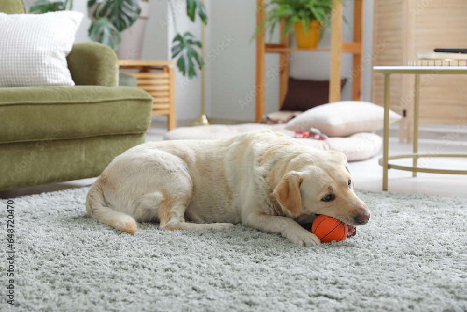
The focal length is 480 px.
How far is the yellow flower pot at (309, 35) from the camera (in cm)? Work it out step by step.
Opposite edges: (313, 19), (313, 48)
Actual size ~ 28.6 cm
Size in pixels = 48 - 19 = 29 px
Distance = focal length * actual size / size in pixels = 480 * 28.6 / 29 = 473.4 cm
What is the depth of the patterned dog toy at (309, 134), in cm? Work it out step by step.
Opposite edges: (294, 134), (328, 137)
Actual size ~ 24.8 cm
Size in pixels = sqrt((328 - 294)**2 + (137 - 134)**2) = 34 px
Distance = focal length * actual size / size in pixels = 480 * 24.8 / 34 = 350.1 cm
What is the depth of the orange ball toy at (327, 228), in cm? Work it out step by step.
Opposite edges: (311, 229), (347, 229)
Actual size ~ 12.7 cm
Size in pixels = 347 - 311 = 36 px
Distance = focal length * actual size / size in pixels = 480 * 12.7 / 36 = 169.3 cm
